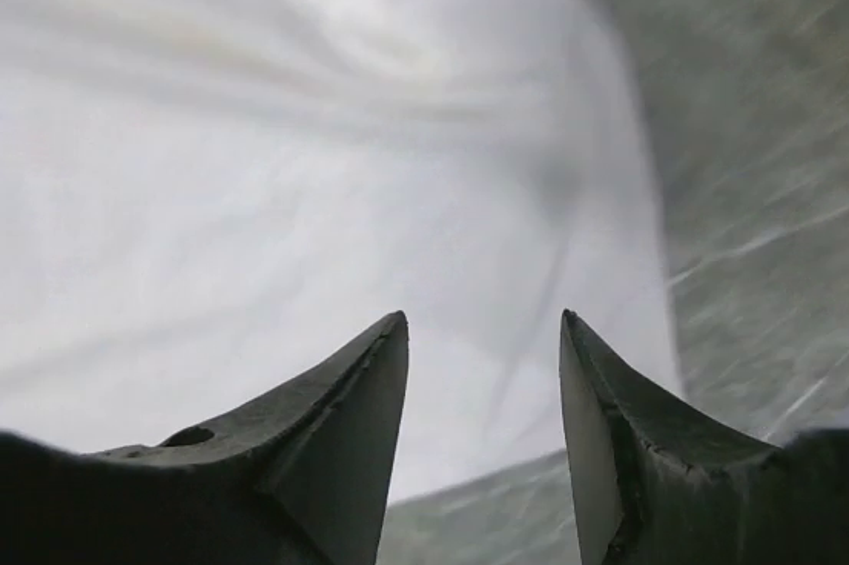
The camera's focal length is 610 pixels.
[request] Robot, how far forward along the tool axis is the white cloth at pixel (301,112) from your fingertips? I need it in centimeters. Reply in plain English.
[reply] In the gripper's forward direction, the gap from the tips to the white cloth at pixel (301,112) measures 7 cm.
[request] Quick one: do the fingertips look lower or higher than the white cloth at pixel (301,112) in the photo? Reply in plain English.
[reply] The fingertips are lower in the photo.
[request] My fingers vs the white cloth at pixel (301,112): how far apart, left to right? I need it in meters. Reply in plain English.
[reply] The arm's lateral step to align the jaws with the white cloth at pixel (301,112) is 0.06 m left.
